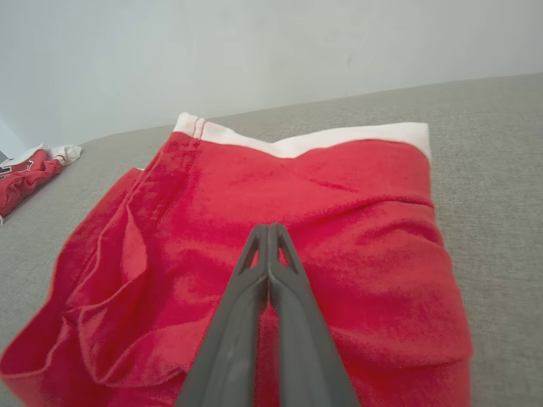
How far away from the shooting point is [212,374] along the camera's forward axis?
5.5 cm

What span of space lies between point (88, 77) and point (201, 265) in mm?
761

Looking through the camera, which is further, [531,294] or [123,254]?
[123,254]

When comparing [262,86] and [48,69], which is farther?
[48,69]

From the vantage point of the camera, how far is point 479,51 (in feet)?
1.288

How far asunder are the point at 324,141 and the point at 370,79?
0.378 metres

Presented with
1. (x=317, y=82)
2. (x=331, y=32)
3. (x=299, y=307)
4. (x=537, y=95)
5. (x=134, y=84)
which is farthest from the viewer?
(x=134, y=84)

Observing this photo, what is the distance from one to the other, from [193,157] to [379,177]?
111 mm

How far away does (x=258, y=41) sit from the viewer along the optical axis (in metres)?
0.498

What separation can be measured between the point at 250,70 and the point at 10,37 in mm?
644

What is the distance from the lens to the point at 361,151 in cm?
14.5

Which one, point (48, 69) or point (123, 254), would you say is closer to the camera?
point (123, 254)

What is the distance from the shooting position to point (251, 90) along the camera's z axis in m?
0.562

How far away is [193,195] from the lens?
0.166m

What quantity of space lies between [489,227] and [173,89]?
63.9 cm

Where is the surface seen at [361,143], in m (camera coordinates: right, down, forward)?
(0.047, -0.031, 0.147)

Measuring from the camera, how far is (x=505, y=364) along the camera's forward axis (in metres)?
0.100

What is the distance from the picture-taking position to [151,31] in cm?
55.9

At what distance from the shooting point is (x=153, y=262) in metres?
0.147

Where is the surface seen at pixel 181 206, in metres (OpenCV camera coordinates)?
(-0.053, 0.002, 0.165)

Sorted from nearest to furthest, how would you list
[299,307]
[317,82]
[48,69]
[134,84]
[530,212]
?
[299,307]
[530,212]
[317,82]
[134,84]
[48,69]

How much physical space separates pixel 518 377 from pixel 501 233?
0.234ft

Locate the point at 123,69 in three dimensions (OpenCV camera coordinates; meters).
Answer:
(-0.326, -0.295, 0.639)
